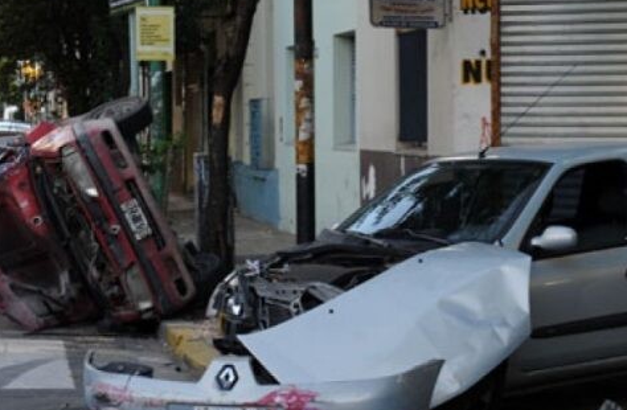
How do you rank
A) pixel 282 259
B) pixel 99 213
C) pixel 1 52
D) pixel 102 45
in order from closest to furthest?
1. pixel 282 259
2. pixel 99 213
3. pixel 102 45
4. pixel 1 52

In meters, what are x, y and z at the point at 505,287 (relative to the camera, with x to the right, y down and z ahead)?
(1.01, 0.43, 7.79)

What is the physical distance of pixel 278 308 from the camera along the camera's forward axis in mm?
8071

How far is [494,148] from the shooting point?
31.2ft

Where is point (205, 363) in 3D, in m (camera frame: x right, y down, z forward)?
(-0.77, 1.13, 10.76)

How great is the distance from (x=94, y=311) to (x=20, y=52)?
68.9 feet

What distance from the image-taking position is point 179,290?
12.6 m

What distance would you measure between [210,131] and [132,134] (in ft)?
3.53

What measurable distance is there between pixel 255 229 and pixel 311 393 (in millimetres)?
16970

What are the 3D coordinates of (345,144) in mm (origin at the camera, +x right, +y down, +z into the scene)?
(434, -806, 19977)

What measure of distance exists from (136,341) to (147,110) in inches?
85.5

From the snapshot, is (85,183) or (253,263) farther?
(85,183)

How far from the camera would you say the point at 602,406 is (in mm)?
8899

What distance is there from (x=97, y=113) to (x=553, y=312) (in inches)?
262

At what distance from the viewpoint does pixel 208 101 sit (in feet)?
96.6

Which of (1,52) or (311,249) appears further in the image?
(1,52)

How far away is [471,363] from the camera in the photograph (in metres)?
7.61

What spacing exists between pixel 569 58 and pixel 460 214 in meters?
6.21

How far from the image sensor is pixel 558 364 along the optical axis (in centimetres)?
836

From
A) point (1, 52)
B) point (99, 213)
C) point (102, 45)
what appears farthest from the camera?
point (1, 52)

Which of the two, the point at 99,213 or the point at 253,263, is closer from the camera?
the point at 253,263

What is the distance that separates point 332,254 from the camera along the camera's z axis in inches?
335

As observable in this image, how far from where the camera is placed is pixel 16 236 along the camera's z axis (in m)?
13.3
